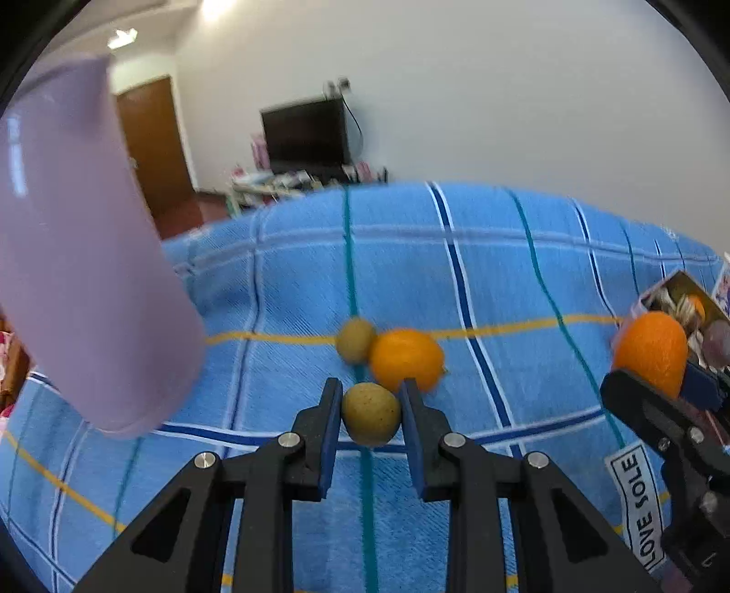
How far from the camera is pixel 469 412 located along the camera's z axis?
14.2cm

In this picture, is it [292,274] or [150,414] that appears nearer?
[150,414]

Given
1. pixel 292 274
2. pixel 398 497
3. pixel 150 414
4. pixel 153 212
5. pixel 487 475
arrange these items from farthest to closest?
1. pixel 153 212
2. pixel 292 274
3. pixel 150 414
4. pixel 398 497
5. pixel 487 475

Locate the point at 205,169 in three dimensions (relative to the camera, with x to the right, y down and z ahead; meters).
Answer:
(-2.113, -1.903, 2.858)

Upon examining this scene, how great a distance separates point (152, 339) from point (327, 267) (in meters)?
0.130

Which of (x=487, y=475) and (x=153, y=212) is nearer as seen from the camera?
(x=487, y=475)

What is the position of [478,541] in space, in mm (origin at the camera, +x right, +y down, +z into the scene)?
(24, 49, 42)

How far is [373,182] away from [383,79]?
0.608m

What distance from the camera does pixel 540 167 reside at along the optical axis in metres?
0.911

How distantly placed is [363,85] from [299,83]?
562 mm

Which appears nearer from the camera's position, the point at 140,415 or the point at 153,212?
the point at 140,415

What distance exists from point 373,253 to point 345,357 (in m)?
0.081

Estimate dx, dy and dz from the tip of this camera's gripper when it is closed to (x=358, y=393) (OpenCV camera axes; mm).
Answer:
(-3, -3, -22)

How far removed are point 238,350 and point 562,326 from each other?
9.38 inches

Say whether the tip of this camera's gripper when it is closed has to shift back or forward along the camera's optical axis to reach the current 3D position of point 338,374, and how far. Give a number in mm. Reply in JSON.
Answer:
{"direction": "forward", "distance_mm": 34}

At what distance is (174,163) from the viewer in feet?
9.348

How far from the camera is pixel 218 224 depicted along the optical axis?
0.231 metres

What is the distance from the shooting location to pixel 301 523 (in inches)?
3.91

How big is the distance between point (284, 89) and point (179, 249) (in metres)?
2.022

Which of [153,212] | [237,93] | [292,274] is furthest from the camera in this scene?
[153,212]

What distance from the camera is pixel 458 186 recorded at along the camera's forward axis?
230mm

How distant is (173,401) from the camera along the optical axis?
5.68 inches

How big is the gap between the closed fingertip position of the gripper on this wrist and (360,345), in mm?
35

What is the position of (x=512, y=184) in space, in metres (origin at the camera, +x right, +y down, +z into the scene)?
(0.657, -0.591, 1.053)

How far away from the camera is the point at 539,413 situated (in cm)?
13.5

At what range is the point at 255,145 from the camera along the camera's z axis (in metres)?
1.838

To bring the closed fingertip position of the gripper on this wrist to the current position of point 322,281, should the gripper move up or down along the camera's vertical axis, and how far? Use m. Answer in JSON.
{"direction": "up", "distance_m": 0.058}
